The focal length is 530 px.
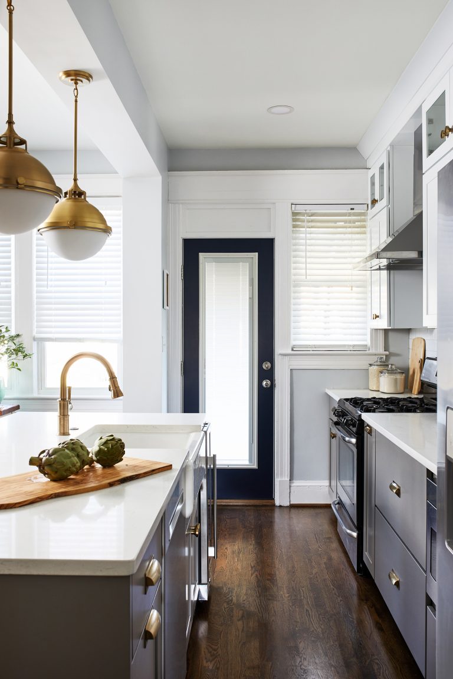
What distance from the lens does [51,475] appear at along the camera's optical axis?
1433 millimetres

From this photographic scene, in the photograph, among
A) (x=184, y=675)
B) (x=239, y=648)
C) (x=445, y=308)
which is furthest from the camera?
(x=239, y=648)

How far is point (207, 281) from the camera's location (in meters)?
4.09

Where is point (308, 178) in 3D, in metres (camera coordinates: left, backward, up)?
(-0.63, -4.02, 1.22)

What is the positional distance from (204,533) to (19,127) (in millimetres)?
2989

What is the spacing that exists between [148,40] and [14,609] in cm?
245

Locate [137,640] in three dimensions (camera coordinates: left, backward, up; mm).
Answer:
(184, -1087, -621)

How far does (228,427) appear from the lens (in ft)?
13.5

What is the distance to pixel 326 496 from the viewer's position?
13.3 ft

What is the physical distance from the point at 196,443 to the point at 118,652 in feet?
3.66

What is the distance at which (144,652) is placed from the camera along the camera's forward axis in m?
1.17

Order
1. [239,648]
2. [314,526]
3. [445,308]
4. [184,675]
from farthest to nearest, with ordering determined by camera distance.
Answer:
[314,526]
[239,648]
[184,675]
[445,308]

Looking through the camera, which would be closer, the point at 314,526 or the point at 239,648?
the point at 239,648

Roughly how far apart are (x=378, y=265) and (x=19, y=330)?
2.73 meters

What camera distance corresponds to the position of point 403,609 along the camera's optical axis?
213 cm

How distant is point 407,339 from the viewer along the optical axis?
398 centimetres

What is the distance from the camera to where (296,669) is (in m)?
2.07

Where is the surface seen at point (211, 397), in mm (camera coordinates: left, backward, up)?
(117, -4102, -452)

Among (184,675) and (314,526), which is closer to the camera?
(184,675)

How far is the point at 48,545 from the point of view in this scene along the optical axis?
1.05 m

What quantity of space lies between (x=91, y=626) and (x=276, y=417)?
3.11 metres

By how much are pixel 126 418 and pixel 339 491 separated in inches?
64.0

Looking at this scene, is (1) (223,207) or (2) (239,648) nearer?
(2) (239,648)
